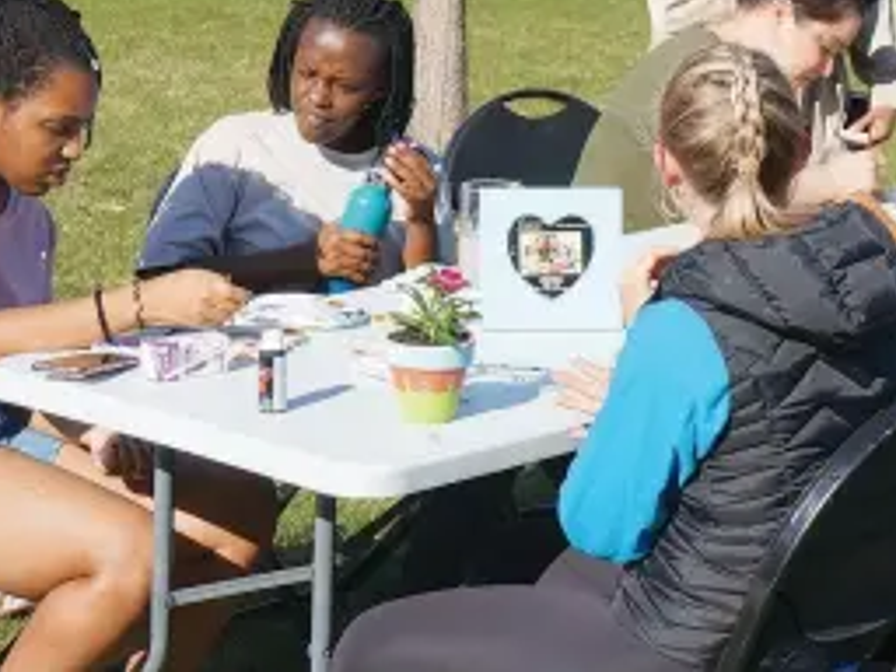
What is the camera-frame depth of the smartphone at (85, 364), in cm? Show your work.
Edge pixels: (32, 365), (138, 365)
Actual size across the line of sight ≈ 15.3 cm
Size in the image = 138 - 32 = 106 px
Focal length ≈ 2390 px
Distance = focal length * actual size / size in the image = 2390 * 15.3 / 106 = 345.0 cm
